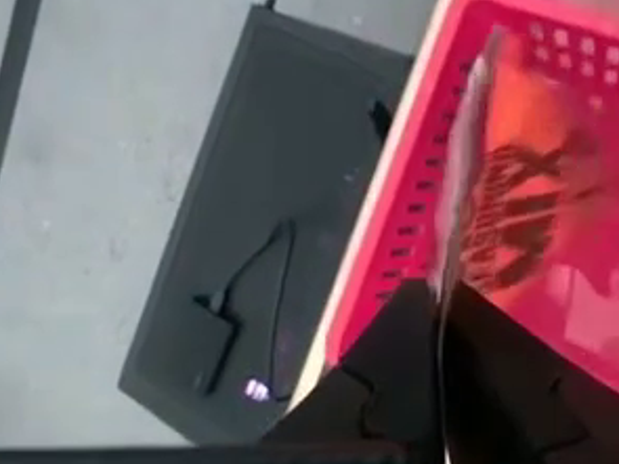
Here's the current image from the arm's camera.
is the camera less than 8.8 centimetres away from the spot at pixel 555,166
No.

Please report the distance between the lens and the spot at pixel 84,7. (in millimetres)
1367 millimetres.

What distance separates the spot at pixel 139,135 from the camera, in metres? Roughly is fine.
1.34 metres.

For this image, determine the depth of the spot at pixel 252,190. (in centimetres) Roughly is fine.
66 centimetres.

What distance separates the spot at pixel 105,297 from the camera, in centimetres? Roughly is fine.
143 centimetres.

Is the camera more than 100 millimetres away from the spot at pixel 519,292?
Yes.

